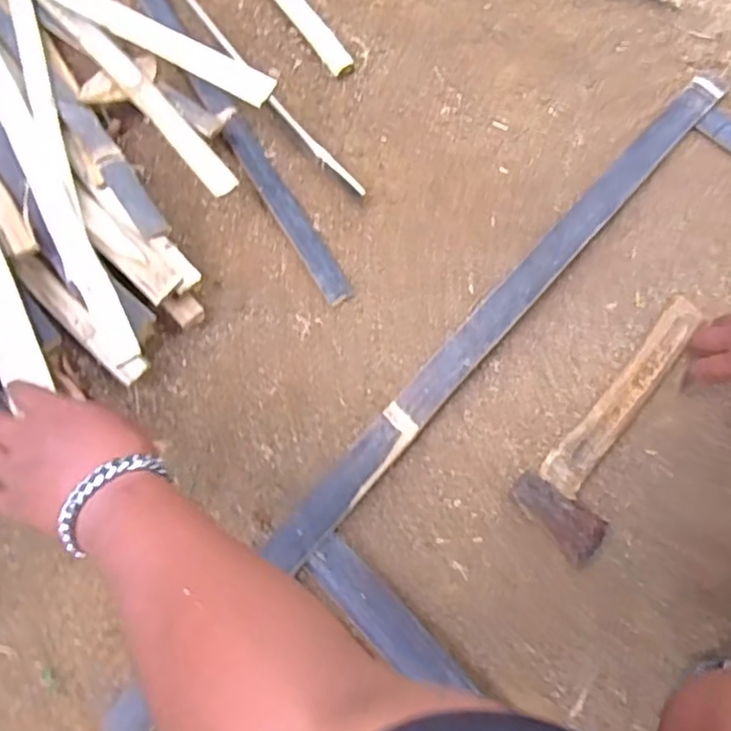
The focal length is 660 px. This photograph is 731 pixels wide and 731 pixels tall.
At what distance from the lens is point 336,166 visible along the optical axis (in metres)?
0.69

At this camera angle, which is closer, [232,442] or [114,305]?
[114,305]

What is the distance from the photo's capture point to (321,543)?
0.58 metres

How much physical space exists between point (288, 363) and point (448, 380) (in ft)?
0.51

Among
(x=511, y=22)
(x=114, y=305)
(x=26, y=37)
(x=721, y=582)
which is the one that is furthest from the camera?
(x=511, y=22)

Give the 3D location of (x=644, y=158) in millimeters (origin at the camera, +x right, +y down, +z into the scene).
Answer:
(295, -220, 695)

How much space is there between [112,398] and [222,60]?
35.1 cm

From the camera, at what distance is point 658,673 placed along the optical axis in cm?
59.6

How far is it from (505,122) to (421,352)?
292 millimetres

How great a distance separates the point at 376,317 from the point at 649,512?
1.025ft

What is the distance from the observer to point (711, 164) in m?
0.73

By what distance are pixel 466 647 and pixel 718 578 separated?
23.7cm

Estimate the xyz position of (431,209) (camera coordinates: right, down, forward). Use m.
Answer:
(0.072, -0.170, 0.709)

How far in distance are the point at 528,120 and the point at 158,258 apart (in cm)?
44.0

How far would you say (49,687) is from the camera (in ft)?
1.85

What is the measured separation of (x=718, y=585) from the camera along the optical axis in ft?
2.03

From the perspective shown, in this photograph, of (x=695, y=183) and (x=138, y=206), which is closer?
(x=138, y=206)

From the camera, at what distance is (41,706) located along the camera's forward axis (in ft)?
1.84

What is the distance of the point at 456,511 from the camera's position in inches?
24.41

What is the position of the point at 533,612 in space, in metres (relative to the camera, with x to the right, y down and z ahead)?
(0.146, 0.215, 0.605)

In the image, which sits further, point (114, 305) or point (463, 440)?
point (463, 440)

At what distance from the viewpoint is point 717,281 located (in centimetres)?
70.1

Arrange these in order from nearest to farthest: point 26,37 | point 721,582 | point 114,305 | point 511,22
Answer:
point 114,305
point 721,582
point 26,37
point 511,22
